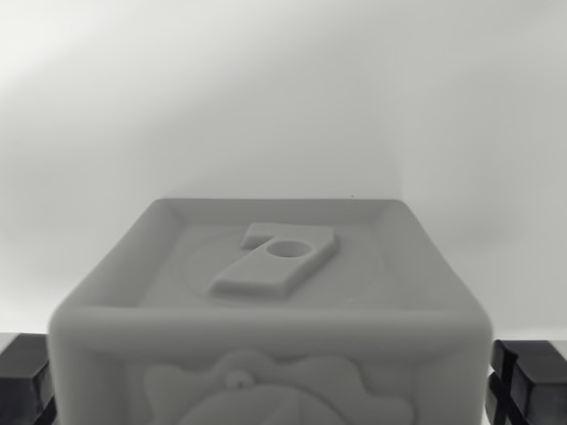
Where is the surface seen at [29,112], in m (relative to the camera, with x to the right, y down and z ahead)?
(-0.052, -0.020, 0.107)

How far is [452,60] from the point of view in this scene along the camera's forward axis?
10.2cm

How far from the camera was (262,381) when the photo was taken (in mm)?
68

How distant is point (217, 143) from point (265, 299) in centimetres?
4.1

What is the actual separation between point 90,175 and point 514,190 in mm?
90

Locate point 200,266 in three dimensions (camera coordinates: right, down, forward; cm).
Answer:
(-1.5, 0.9, 9.1)

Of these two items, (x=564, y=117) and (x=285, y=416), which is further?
(x=564, y=117)

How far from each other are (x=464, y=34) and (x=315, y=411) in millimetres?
75

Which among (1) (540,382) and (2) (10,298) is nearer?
(1) (540,382)

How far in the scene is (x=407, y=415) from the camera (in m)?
0.07

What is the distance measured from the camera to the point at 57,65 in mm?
104

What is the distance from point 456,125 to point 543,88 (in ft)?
0.06

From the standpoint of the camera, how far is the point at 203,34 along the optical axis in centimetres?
10.1

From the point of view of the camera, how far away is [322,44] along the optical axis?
101mm

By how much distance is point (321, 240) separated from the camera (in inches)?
3.79

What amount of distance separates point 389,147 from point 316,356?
0.05 m

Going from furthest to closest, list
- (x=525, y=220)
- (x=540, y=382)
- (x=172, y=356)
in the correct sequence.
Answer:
1. (x=525, y=220)
2. (x=540, y=382)
3. (x=172, y=356)

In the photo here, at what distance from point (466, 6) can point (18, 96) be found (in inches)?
3.54

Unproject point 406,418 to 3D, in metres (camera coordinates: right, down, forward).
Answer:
(0.017, 0.028, 0.069)

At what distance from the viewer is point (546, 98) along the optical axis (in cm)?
10.3

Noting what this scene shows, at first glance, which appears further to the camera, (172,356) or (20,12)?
(20,12)

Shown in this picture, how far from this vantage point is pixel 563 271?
114 mm

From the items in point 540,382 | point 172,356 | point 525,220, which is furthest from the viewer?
point 525,220
